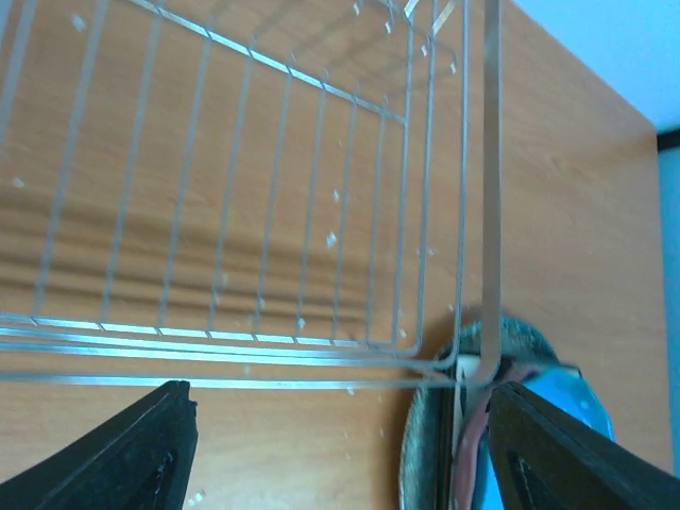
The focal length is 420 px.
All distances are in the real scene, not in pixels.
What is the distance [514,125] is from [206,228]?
1.336 feet

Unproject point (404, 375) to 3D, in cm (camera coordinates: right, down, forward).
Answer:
(6.0, 10.5, 36.7)

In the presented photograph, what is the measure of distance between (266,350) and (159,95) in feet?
0.621

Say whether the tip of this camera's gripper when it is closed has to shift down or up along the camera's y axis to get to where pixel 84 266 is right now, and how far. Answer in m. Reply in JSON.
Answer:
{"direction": "up", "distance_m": 0.029}

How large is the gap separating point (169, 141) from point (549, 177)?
474 millimetres

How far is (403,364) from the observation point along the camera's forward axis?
1.191ft

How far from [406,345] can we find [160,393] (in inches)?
12.23

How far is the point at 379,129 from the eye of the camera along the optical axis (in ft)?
1.259

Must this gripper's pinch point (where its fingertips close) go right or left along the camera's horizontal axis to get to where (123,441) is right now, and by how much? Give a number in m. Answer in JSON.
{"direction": "left", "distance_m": 0.035}

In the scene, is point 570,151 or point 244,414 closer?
point 244,414

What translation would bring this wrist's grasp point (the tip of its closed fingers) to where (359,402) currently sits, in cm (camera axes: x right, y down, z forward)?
(1.7, 8.4, 24.3)

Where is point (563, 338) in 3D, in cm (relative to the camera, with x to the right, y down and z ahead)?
(28.5, 10.3, 51.8)

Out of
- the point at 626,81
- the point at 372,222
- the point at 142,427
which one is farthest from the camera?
the point at 626,81

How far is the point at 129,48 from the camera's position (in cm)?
26.9

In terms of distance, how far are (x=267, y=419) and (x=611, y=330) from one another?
53.6 cm

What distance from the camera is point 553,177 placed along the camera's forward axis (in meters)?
0.546

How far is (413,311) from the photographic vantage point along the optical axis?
383mm

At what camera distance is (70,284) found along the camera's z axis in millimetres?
237

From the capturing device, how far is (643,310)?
2.159 ft

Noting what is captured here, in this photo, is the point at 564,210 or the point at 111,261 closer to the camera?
the point at 111,261

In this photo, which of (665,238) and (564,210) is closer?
(564,210)

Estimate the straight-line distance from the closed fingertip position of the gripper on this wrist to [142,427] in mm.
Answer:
42

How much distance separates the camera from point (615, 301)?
608mm

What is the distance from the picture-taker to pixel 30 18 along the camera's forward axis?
0.789ft

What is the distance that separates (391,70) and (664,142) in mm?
697

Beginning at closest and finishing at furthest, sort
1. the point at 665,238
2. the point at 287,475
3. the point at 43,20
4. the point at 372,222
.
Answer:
the point at 43,20 < the point at 287,475 < the point at 372,222 < the point at 665,238

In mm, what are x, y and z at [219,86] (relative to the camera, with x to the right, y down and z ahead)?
(-85, -124, 301)
